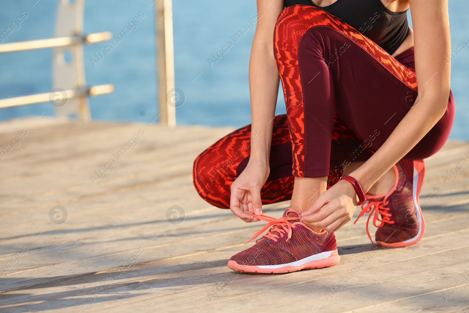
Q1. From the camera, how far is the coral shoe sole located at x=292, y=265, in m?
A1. 1.809 m

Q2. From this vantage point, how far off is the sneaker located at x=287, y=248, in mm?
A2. 1808 mm

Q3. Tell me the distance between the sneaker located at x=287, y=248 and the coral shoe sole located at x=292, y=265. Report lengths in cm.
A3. 4.3 cm

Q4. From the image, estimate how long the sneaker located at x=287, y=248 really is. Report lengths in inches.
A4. 9.6 in

